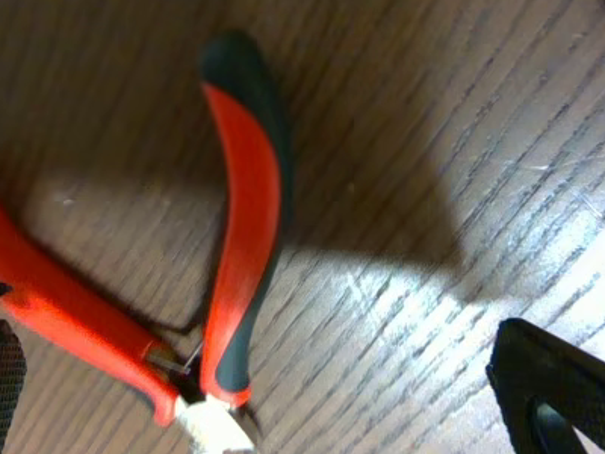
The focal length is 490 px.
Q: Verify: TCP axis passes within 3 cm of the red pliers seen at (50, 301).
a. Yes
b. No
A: b
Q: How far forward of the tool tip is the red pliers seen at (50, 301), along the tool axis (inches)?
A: 0.7 in
